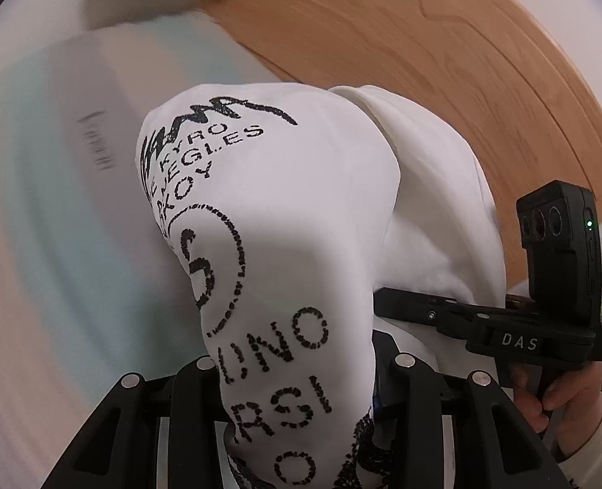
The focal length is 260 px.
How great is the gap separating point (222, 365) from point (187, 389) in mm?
20

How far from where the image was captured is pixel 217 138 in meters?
0.073

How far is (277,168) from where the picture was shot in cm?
6.8

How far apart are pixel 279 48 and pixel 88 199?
0.654 metres

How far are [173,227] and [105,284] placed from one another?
19.0cm

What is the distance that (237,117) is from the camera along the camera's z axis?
0.077 metres

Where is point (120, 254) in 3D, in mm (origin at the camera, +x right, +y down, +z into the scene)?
(-172, 8, 208)

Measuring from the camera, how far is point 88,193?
223 mm

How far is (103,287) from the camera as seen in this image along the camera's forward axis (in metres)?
0.185

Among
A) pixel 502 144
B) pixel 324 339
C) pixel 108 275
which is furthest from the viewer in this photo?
pixel 502 144

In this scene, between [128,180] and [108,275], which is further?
[128,180]

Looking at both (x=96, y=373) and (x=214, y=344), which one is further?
(x=96, y=373)

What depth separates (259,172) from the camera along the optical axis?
0.218 ft

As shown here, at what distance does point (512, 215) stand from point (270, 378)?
0.710 metres

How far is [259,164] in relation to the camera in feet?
0.222

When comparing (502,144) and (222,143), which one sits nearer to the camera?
(222,143)

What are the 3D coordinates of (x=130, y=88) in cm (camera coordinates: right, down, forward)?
(-28.9, -26.7, 31.6)

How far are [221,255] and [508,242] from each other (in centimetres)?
74.5

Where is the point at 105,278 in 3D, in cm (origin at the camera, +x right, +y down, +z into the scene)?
(-17.9, 2.9, 19.0)

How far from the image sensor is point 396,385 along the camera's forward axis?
0.224 ft

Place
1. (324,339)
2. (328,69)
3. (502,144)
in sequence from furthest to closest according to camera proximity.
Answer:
(328,69) > (502,144) > (324,339)

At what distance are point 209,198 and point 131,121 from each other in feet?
1.193

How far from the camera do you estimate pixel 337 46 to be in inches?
20.76
